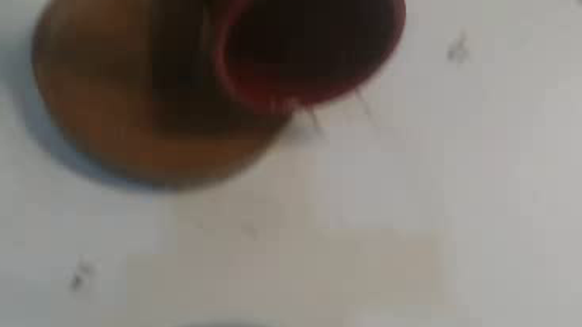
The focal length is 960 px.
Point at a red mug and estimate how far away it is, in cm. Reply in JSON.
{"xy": [306, 10], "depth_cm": 52.6}
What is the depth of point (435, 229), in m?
0.539
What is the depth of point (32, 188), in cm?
50.3
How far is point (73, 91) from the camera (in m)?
0.515
